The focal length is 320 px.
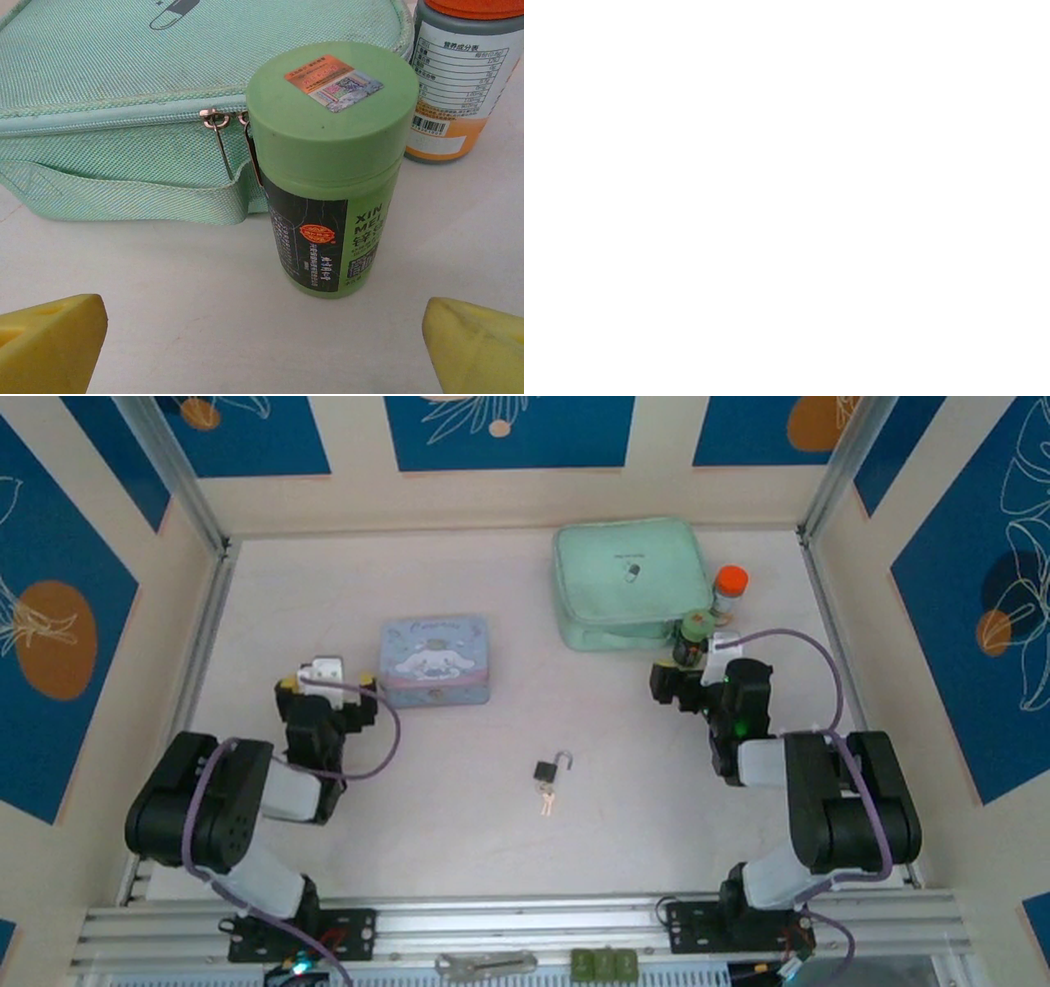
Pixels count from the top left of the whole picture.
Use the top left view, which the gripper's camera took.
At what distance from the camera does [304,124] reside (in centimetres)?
8.3

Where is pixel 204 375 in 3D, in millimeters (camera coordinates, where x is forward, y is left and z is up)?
(148, 26, -83)

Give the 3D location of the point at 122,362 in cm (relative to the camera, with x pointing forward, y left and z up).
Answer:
(15.6, 6.7, -8.2)

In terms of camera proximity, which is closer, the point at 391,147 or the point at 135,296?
the point at 391,147

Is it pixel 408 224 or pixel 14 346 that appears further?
pixel 408 224

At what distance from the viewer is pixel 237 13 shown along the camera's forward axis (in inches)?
7.10

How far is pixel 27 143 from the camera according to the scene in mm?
153

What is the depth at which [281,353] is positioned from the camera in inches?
5.86

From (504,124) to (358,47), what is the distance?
0.181 m

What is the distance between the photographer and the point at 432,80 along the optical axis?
6.35 inches

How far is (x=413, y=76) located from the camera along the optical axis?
0.089 m

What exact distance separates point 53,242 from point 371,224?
0.657ft

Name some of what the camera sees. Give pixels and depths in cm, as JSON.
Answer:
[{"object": "orange-capped bottle", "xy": [458, 74], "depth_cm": 15.4}, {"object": "green-capped bottle", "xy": [331, 173], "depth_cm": 8.8}, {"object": "mint fabric pouch", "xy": [123, 99], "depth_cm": 13.8}]

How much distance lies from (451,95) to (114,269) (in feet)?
0.688

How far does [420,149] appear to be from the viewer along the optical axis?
0.642ft

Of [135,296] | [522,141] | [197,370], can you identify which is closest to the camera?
[197,370]

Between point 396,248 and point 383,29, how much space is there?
108mm

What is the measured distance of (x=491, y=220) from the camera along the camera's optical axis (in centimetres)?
17.5
